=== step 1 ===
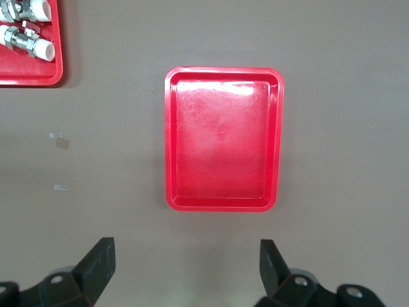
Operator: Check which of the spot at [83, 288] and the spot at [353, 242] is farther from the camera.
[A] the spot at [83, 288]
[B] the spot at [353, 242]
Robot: B
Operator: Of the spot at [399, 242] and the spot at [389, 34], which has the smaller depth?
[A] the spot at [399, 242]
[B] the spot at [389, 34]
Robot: B
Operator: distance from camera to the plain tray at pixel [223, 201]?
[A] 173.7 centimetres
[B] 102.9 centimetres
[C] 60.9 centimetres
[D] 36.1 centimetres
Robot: C
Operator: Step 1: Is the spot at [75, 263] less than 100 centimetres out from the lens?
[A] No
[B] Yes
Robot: B
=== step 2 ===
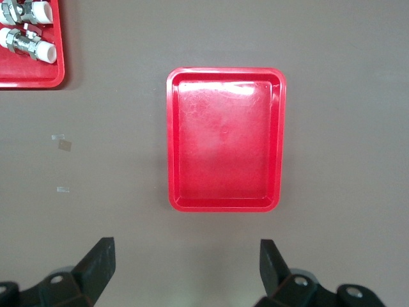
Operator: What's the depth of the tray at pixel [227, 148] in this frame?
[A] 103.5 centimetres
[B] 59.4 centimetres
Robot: B
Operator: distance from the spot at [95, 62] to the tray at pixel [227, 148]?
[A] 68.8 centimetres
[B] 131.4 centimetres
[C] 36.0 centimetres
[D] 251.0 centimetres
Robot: C
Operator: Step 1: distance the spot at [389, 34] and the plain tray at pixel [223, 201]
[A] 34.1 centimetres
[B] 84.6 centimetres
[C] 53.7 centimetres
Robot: C
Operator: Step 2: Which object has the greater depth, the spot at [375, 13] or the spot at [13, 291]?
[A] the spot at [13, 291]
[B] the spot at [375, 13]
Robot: B
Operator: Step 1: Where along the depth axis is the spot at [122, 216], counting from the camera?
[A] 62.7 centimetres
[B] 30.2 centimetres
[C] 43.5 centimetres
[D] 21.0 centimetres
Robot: A
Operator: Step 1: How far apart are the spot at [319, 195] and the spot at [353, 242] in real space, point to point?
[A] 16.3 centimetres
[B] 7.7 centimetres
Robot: A
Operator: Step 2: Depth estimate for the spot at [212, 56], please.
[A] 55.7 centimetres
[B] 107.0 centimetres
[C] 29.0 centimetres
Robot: A
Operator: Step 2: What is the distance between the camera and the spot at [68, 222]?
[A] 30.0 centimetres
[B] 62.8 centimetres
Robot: B
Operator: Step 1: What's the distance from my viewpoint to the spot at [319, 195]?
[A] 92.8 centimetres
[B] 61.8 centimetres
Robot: B
